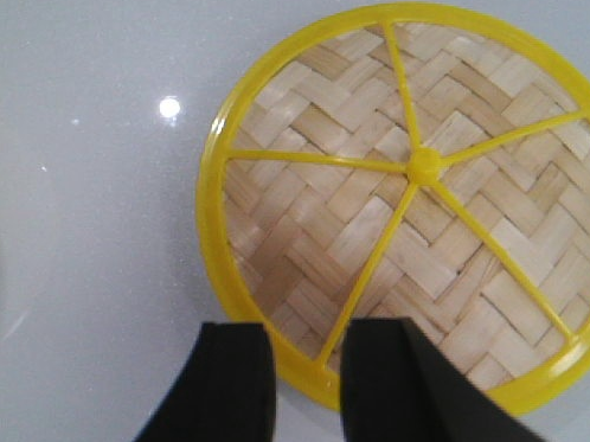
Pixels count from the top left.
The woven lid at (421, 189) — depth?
10.4 inches
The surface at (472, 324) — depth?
10.1 inches
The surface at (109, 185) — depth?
12.3 inches
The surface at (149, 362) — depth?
11.2 inches
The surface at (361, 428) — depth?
3.4 inches
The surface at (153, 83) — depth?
13.0 inches
